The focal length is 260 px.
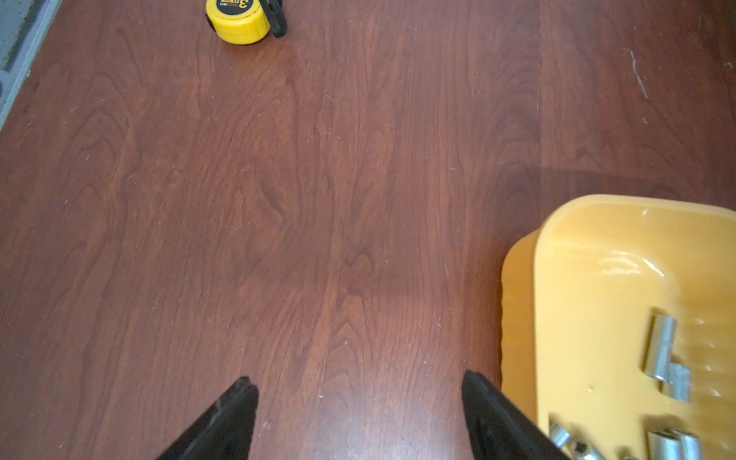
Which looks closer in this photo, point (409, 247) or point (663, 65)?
point (409, 247)

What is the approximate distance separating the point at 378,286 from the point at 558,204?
182 mm

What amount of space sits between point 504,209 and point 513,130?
0.259 feet

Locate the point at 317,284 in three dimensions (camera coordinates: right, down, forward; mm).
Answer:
(-39, 42, 221)

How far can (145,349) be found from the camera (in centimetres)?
21.0

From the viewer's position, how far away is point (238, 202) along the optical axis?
0.772 ft

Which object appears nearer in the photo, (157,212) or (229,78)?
(157,212)

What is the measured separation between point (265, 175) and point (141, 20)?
0.225 m

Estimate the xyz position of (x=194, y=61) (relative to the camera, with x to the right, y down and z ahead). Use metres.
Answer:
(-0.176, -0.165, 0.267)

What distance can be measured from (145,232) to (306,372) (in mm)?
184

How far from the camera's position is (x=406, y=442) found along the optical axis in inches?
7.77

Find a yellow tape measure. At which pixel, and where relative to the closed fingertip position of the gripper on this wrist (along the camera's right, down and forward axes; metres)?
(238, 20), offset (-0.120, -0.241, 0.151)

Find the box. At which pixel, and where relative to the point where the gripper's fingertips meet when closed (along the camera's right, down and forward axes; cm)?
[597,278], offset (19.9, -1.3, 12.4)

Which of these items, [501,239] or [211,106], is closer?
[501,239]

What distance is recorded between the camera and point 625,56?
27.1 centimetres

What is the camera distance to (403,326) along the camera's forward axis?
8.43 inches

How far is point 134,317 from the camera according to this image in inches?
8.45

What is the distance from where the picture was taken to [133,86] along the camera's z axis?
26.1 centimetres

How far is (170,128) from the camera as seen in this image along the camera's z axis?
25.1 centimetres
